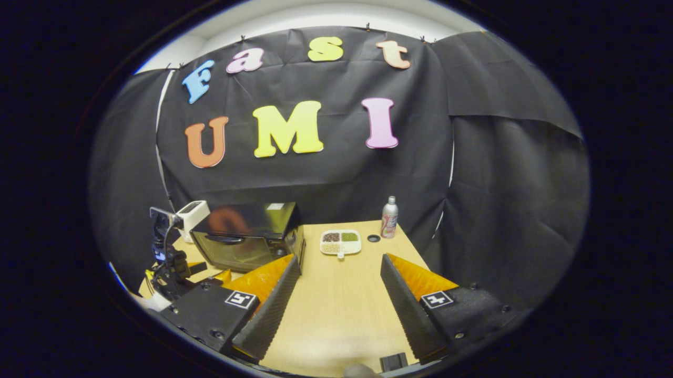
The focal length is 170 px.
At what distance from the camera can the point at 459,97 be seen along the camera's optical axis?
555 millimetres

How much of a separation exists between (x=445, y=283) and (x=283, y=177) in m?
0.811

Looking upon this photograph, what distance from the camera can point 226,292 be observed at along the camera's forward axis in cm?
6.5

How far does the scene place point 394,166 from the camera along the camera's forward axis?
2.629 ft

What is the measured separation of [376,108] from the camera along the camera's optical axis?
0.702 meters

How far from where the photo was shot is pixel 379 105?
0.696 metres

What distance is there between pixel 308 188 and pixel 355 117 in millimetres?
455

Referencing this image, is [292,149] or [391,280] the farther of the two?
[292,149]

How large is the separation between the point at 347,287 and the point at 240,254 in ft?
1.096

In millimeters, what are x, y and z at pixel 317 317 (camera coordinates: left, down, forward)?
(49, 361, 312)

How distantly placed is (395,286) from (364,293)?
0.381 meters

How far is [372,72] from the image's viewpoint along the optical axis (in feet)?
2.101

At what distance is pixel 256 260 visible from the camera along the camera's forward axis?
1.362 ft

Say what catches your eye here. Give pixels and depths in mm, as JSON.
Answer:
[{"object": "small dark lid", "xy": [374, 238], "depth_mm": 656}, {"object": "oven", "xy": [247, 236], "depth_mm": 383}]

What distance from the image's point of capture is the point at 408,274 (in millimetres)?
106

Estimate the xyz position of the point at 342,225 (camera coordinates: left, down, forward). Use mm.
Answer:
(-26, 176, 784)
